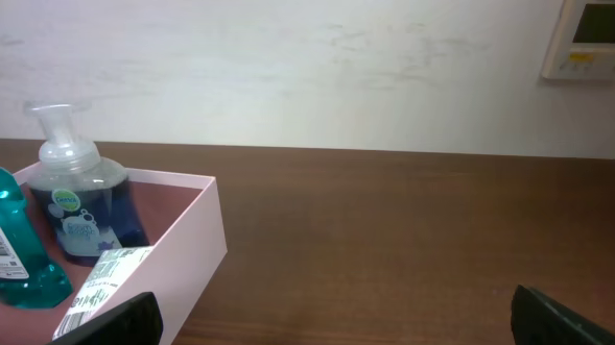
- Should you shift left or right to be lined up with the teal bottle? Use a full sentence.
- From the hand's current position, the teal bottle is to the left.
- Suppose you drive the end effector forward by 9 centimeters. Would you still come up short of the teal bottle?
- Yes.
